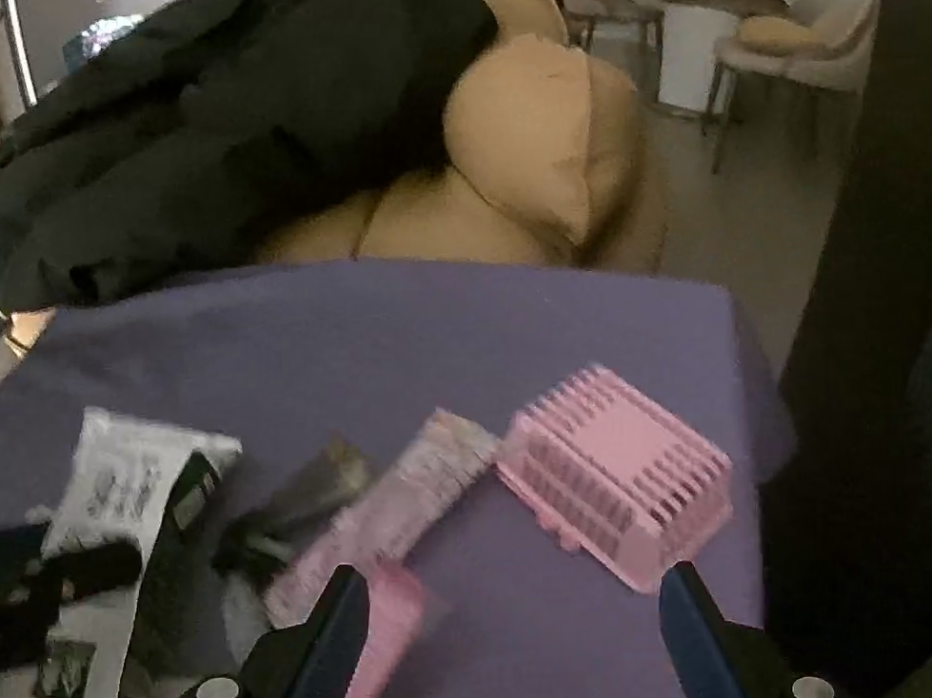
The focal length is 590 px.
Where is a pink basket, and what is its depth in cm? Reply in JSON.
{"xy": [617, 483], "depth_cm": 19.9}
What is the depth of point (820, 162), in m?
2.012
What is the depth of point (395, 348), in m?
0.315
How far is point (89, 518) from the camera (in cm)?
19.8
